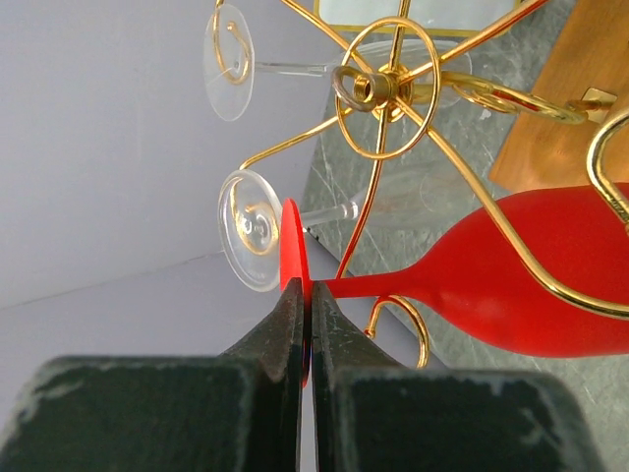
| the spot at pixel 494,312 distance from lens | 155mm. |
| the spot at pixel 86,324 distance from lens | 519mm. |
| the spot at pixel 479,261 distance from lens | 158mm. |
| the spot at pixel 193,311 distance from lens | 578mm. |
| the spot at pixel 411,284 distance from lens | 165mm. |
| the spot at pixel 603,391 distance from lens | 404mm. |
